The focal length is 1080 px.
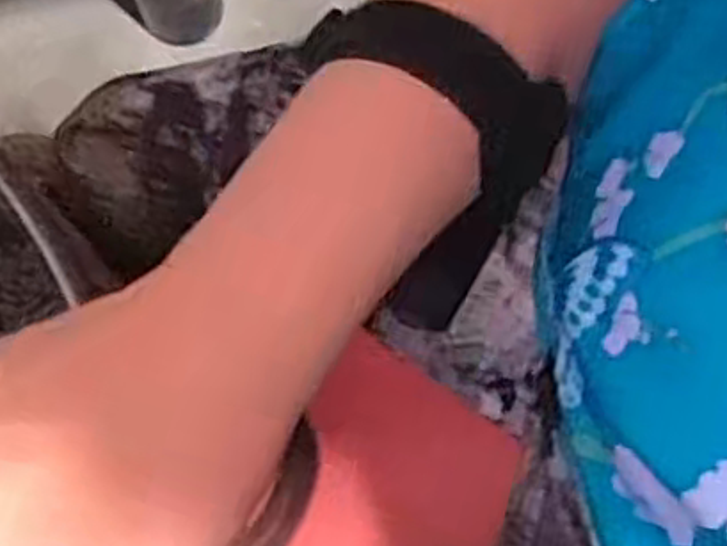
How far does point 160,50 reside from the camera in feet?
3.433

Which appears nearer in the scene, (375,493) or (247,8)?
(375,493)

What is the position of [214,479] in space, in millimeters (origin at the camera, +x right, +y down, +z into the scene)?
(-33, 45, 238)

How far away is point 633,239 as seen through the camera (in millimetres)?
271

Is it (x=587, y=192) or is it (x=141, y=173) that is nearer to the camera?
(x=587, y=192)

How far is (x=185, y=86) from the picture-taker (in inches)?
21.27

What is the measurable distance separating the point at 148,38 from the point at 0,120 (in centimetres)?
16.5

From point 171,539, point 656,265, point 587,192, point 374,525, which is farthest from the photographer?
point 374,525

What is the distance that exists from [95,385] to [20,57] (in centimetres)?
86.6

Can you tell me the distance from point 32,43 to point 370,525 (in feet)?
2.276

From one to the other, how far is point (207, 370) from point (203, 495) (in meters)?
0.027

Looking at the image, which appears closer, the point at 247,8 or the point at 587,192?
the point at 587,192

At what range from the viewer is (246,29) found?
3.429 feet

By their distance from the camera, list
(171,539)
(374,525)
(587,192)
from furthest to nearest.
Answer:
(374,525), (587,192), (171,539)

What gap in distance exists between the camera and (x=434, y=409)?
0.527 metres

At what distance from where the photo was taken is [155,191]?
544mm

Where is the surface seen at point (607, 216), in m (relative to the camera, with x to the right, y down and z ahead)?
(0.062, -0.015, 0.281)

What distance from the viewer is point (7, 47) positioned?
102.4cm

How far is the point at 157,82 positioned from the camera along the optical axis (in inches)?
21.50

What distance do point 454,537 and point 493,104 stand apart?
276 mm

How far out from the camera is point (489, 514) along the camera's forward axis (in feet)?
1.669

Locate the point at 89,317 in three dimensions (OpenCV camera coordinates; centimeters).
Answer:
(-6.7, 1.1, 26.3)

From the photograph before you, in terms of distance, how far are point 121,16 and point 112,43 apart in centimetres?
2.8
